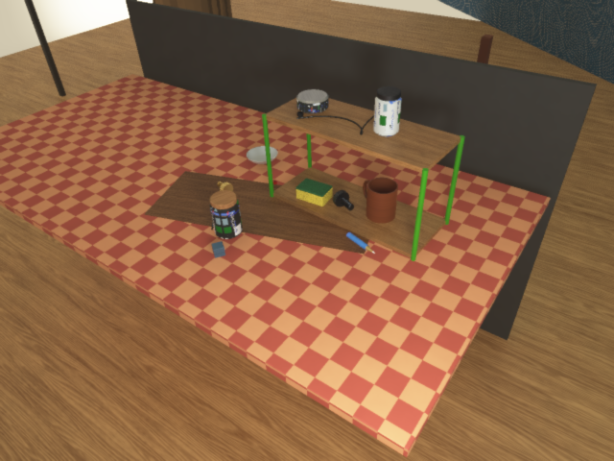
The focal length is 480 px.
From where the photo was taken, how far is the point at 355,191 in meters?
1.426

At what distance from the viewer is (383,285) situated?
44.82 inches

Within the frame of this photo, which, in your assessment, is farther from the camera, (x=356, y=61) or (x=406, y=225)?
(x=356, y=61)

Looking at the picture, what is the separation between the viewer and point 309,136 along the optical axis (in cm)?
147.3

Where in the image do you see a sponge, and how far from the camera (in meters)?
(314,192), 1.360 meters

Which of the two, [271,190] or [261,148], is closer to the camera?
[271,190]

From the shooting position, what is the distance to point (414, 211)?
4.392ft

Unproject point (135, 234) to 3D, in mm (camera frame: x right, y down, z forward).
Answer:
(-468, 12, 1322)

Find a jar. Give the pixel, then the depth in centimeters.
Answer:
(387,110), 111.6 centimeters

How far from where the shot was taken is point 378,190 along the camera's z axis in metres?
1.330

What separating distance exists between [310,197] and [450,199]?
382 mm

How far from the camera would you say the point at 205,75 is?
81.93 inches

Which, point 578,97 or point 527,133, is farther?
point 527,133

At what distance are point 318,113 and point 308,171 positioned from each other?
27.7 centimetres

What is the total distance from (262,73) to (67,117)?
0.797 m

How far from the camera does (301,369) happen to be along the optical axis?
0.965m

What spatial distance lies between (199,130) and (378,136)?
2.852 ft

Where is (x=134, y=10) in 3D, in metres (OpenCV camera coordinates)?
(-0.758, -0.969, 2.130)

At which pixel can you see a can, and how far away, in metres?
(313, 101), 1.254 metres

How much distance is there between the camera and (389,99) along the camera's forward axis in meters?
1.101
